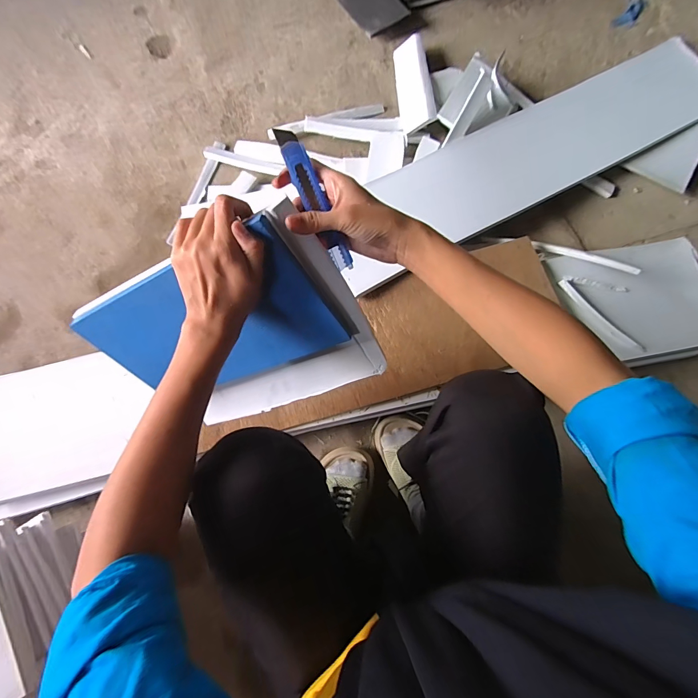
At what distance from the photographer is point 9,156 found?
0.90 metres

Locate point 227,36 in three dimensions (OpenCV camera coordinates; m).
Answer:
(-0.321, -0.826, 0.981)

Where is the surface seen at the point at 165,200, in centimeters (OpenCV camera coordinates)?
(-42.9, -34.9, 87.0)

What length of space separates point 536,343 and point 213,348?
0.904ft

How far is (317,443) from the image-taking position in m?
0.71

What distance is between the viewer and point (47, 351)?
0.77 metres

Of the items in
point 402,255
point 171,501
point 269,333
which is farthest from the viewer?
point 269,333

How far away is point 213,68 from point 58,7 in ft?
1.67

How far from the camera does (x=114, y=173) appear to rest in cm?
88.0

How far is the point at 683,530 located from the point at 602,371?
0.12 m

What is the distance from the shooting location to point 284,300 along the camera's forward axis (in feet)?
1.20

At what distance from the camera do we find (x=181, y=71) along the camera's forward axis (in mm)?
956

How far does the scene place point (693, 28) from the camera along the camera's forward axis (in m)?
0.96

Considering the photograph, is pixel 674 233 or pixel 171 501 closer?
pixel 171 501

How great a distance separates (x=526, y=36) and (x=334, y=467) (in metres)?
1.17

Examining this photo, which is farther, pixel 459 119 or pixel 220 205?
pixel 459 119

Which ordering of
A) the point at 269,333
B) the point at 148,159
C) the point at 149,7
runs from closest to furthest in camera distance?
the point at 269,333 < the point at 148,159 < the point at 149,7

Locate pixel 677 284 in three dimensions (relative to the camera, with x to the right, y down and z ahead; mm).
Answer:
(613, -121, 693)

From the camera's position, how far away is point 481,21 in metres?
0.98

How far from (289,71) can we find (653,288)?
96.3cm

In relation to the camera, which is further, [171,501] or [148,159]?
[148,159]

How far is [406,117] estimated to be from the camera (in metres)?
0.87

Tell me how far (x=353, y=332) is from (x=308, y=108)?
781 millimetres
